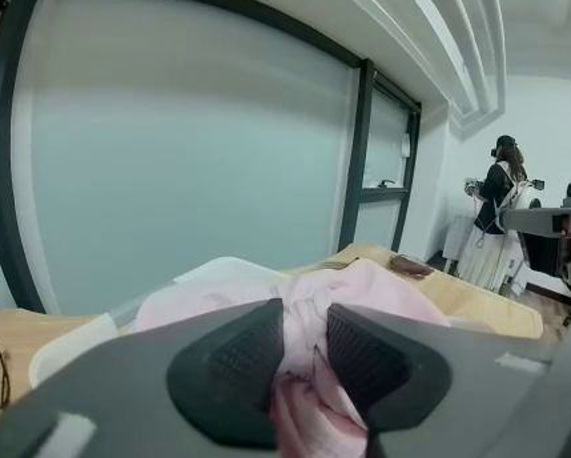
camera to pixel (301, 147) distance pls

about 1.04 m

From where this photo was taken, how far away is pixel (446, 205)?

about 1.84 m

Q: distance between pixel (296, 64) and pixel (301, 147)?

about 0.45 m

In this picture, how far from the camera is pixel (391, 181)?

about 1.59 m

